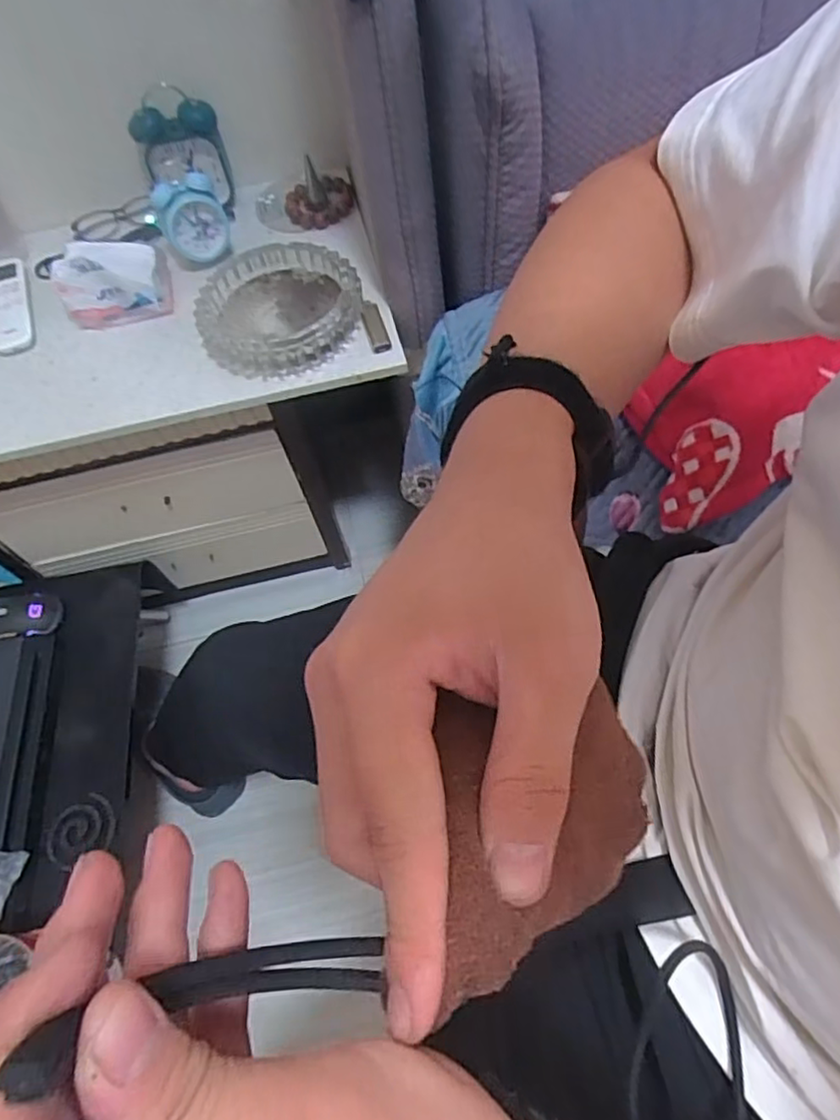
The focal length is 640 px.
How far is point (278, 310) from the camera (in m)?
0.721
